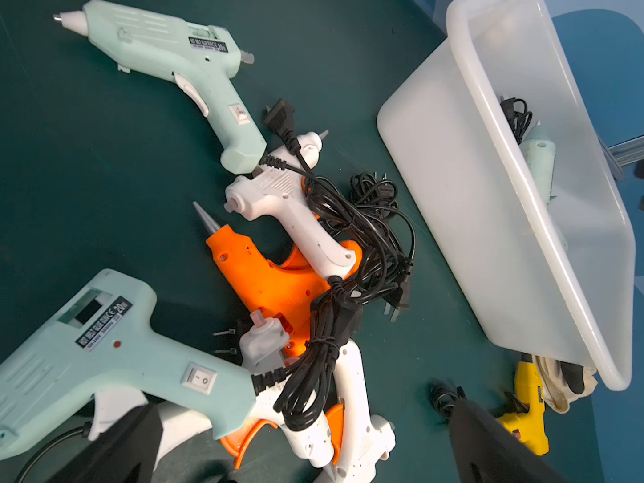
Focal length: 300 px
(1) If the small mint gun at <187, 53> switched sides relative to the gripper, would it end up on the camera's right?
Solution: Yes
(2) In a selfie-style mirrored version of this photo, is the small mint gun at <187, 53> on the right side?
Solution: Yes
